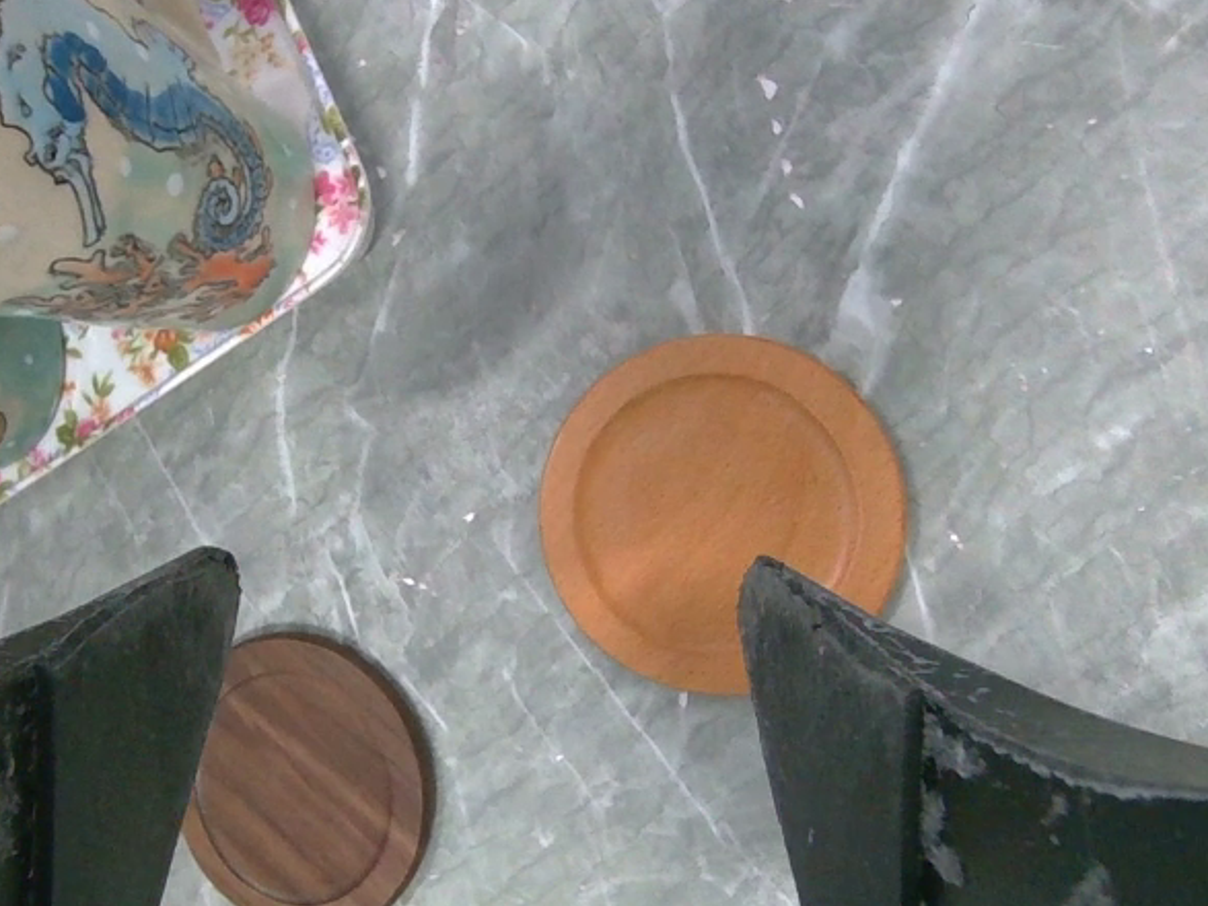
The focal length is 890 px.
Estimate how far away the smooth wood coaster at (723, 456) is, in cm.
22.0
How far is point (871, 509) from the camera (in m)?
0.208
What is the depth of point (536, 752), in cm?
24.4
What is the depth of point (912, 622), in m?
0.211
